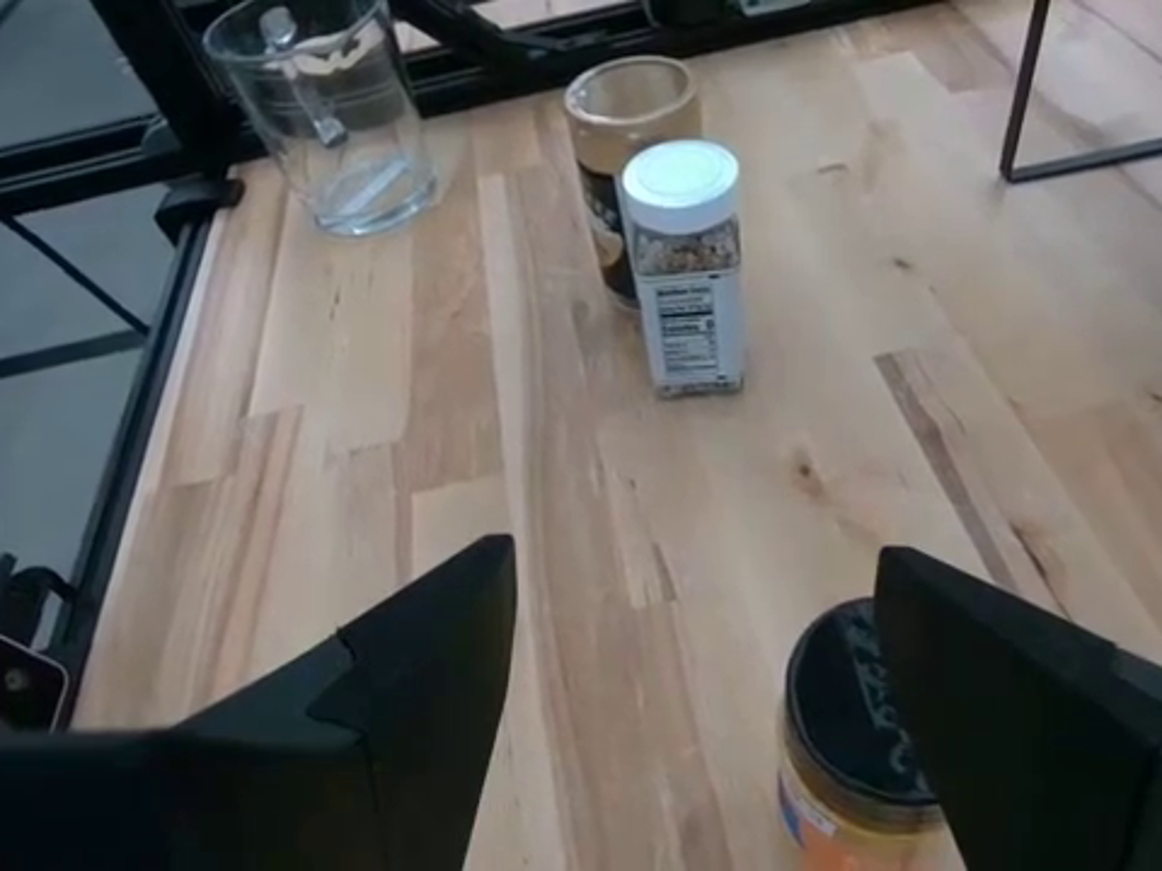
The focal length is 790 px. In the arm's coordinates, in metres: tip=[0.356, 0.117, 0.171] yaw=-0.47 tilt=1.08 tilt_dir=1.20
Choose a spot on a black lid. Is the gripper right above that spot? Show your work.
Black lid: pixel (843, 714)
Where the gripper would land: (770, 869)
Error right in the picture: about 0.021 m
Error up in the picture: about 0.006 m
Picture right, in the arm's axes = (cos(yaw), sin(yaw)) = (cos(-0.47), sin(-0.47)) = (0.892, -0.453)
Picture up, in the arm's axes = (-sin(yaw), cos(yaw)) = (0.453, 0.892)
Move = error right * picture right + error up * picture up = 0.021 * (0.892, -0.453) + 0.006 * (0.453, 0.892) = (0.021, -0.004) m
Target = tip + move = (0.356, 0.117) + (0.021, -0.004) = (0.377, 0.113) m
Distance to move = sqrt(0.021^2 + (-0.004)^2) = 0.021 m
Lined up (within 0.02 m)? 0.021 >= 0.02, so no
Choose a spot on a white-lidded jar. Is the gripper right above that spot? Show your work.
White-lidded jar: pixel (681, 172)
Where the gripper would land: (770, 869)
Error right in the picture: about -0.003 m
Error up in the picture: about 0.214 m
Picture right, in the arm's axes = (cos(yaw), sin(yaw)) = (cos(-0.47), sin(-0.47)) = (0.892, -0.453)
Picture up, in the arm's axes = (-sin(yaw), cos(yaw)) = (0.453, 0.892)
Move = error right * picture right + error up * picture up = -0.003 * (0.892, -0.453) + 0.214 * (0.453, 0.892) = (0.094, 0.192) m
Target = tip + move = (0.356, 0.117) + (0.094, 0.192) = (0.450, 0.309) m
Distance to move = sqrt(0.094^2 + 0.192^2) = 0.214 m
Lined up (within 0.02 m)? 0.214 >= 0.02, so no
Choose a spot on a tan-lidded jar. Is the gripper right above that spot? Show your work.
Tan-lidded jar: pixel (633, 100)
Where the gripper would land: (770, 869)
Error right in the picture: about -0.023 m
Error up in the picture: about 0.286 m
Picture right, in the arm's axes = (cos(yaw), sin(yaw)) = (cos(-0.47), sin(-0.47)) = (0.892, -0.453)
Picture up, in the arm's axes = (-sin(yaw), cos(yaw)) = (0.453, 0.892)
Move = error right * picture right + error up * picture up = -0.023 * (0.892, -0.453) + 0.286 * (0.453, 0.892) = (0.109, 0.266) m
Target = tip + move = (0.356, 0.117) + (0.109, 0.266) = (0.465, 0.383) m
Distance to move = sqrt(0.109^2 + 0.266^2) = 0.287 m
Lined up (within 0.02 m)? 0.287 >= 0.02, so no
